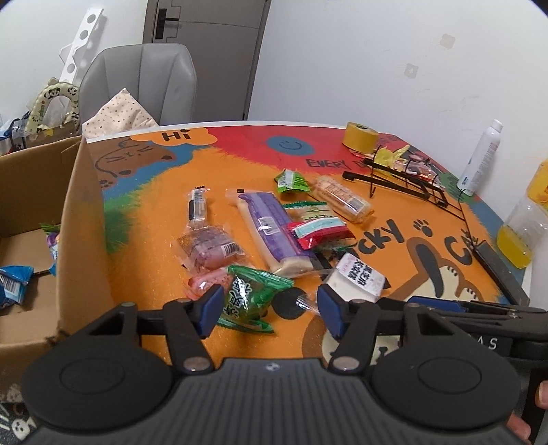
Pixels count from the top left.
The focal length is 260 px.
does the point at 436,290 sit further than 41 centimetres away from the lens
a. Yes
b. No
b. No
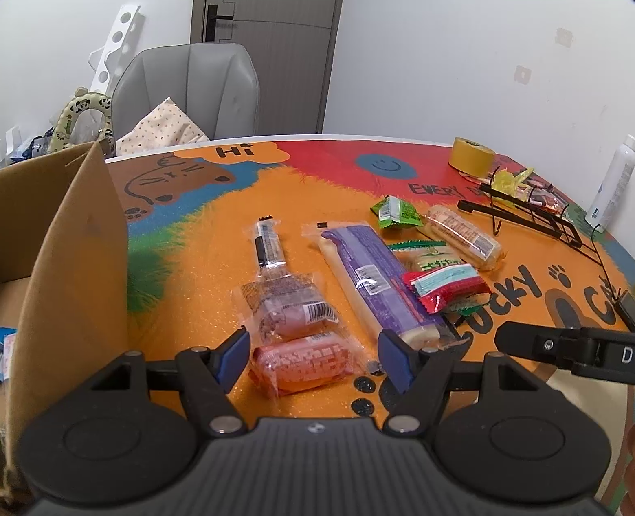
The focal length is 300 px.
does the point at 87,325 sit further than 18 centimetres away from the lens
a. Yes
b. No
b. No
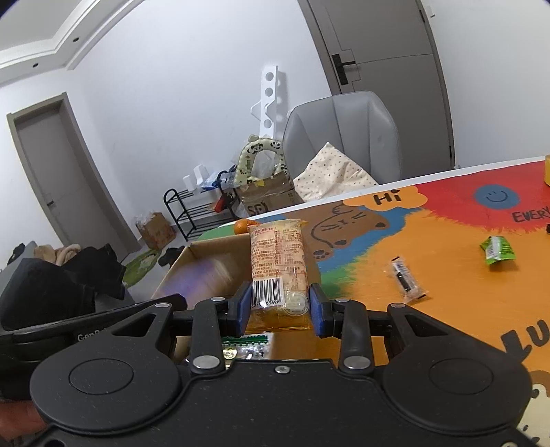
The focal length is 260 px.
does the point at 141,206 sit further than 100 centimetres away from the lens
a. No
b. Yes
b. Yes
